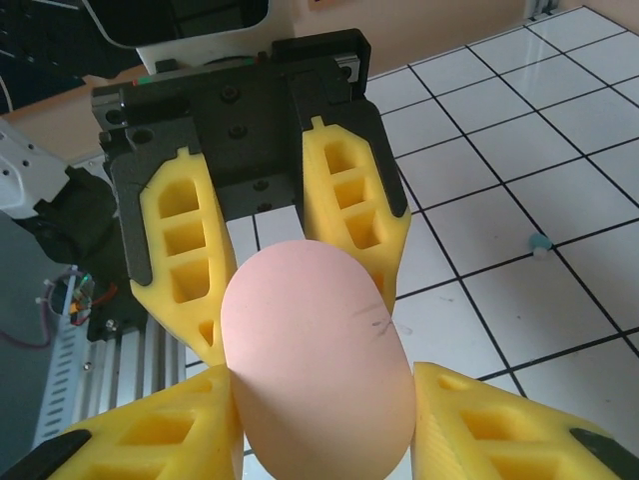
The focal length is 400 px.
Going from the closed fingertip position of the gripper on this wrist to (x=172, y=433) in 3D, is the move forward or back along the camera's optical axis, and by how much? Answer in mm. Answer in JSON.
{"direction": "back", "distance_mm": 21}

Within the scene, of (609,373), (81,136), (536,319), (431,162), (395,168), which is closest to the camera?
(395,168)

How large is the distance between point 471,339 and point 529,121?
0.319 meters

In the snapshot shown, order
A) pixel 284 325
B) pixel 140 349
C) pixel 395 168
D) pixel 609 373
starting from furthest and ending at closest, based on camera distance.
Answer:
pixel 140 349 > pixel 609 373 > pixel 395 168 > pixel 284 325

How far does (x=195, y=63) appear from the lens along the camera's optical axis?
0.447ft

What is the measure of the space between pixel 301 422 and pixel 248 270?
0.122ft

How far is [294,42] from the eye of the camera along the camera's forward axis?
0.138 meters

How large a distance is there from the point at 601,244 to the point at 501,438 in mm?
402

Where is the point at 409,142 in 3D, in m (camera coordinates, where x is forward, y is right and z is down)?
(0.540, 0.124, -0.139)

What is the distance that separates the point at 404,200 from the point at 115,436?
0.299ft

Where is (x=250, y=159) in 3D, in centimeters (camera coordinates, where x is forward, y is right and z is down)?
(14.7, -2.6, -3.2)

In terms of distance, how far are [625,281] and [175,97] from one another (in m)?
0.413

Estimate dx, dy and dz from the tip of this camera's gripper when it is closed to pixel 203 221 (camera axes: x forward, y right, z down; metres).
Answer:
(0.016, -0.034, -0.041)

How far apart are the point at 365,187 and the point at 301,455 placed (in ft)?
0.243

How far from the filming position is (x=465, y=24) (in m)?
0.703

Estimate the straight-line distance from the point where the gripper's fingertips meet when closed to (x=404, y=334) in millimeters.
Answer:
301

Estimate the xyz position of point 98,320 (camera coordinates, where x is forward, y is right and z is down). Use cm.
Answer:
(45.9, -25.9, 8.9)

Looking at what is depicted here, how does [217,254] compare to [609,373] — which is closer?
[217,254]

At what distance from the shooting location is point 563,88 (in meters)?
0.534

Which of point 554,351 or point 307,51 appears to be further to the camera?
point 554,351

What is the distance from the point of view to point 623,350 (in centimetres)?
32.6

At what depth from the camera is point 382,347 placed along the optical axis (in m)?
0.088

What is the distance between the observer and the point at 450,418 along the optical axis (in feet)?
0.218

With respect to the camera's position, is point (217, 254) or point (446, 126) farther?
point (446, 126)

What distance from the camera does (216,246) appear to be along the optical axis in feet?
0.351

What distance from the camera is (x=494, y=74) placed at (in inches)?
23.12

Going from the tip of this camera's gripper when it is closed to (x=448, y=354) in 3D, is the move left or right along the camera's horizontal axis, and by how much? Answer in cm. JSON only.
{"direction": "right", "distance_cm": 11.6}
